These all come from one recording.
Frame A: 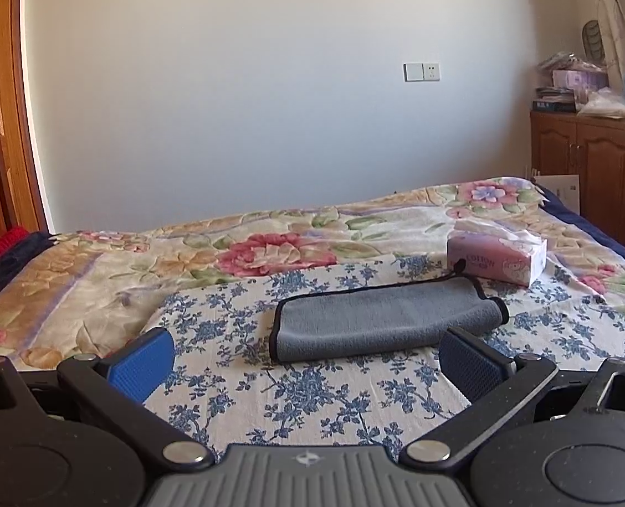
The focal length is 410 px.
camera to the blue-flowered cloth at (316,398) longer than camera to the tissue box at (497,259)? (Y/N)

N

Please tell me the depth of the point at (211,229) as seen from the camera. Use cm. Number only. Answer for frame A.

111.4

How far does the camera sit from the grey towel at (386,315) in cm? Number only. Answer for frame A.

55.8

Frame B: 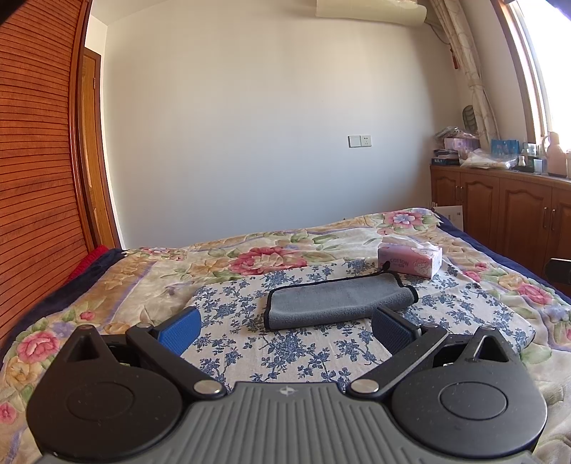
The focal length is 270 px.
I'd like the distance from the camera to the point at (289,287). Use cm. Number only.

65.3

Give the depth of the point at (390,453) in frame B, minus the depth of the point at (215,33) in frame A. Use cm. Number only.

-161.5

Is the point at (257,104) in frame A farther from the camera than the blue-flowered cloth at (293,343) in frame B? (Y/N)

Y

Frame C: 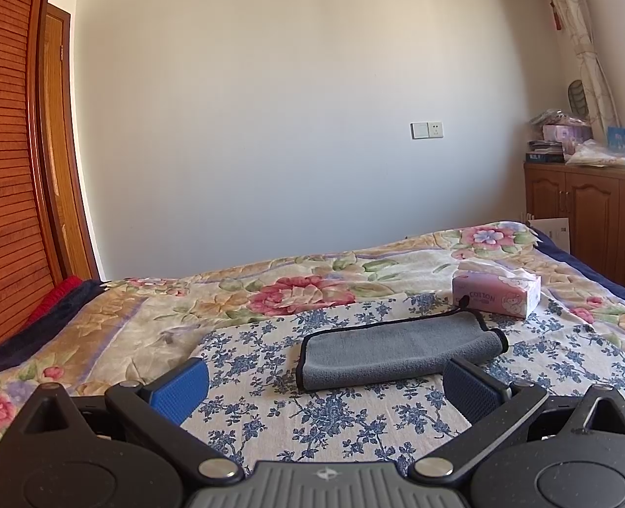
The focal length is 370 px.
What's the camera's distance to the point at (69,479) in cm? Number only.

4.8

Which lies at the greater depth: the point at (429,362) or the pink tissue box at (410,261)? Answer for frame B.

pink tissue box at (410,261)

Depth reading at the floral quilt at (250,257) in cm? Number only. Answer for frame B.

96.9

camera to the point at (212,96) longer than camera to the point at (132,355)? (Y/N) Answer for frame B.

Y

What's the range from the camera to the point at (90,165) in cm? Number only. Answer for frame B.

148.1

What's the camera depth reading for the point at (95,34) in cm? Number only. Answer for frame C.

162.2

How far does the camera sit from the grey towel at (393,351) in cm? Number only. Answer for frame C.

53.0

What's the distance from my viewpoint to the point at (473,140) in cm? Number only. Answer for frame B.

146.4

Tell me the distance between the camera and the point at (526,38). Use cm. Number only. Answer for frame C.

165.1

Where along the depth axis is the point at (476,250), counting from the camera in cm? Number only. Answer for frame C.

105.0

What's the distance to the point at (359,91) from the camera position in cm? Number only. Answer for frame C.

177.0

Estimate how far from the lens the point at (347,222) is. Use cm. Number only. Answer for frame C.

193.1

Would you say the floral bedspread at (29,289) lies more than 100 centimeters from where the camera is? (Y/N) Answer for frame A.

N

